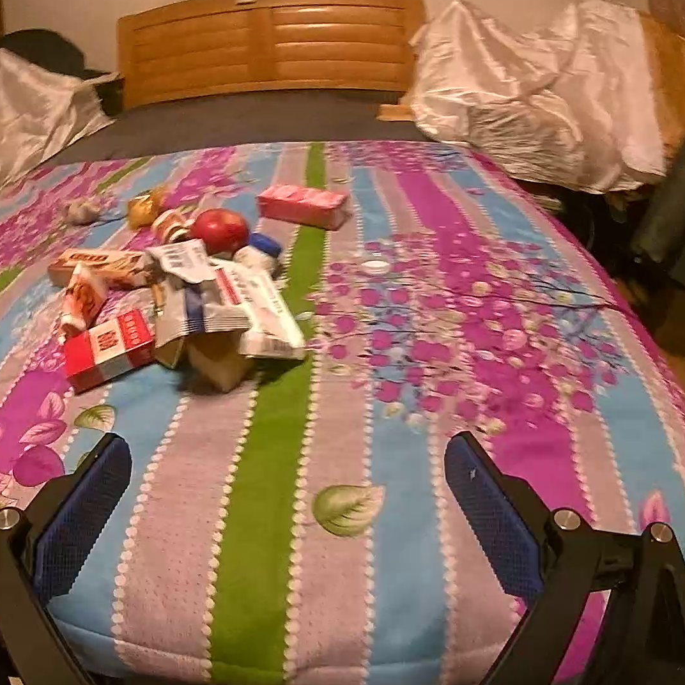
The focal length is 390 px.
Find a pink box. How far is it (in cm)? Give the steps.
Pixel: (301, 206)
Edge pixels: (258, 196), (347, 214)
Apparent span = √((347 - 258)² + (214 - 196)²) = 91 px
Physical span ≈ 13.8 cm
Distance from the camera = focal length · physical span / apparent span = 390 · 13.8 / 91 = 59.1 cm
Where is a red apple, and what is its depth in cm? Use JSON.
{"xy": [220, 229], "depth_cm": 46.0}
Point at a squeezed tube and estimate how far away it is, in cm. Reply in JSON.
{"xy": [83, 298], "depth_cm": 37.9}
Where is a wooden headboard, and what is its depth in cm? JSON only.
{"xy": [268, 42], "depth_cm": 150.1}
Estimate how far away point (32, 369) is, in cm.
34.8
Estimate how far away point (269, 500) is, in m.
0.241
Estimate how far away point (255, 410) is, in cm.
30.5
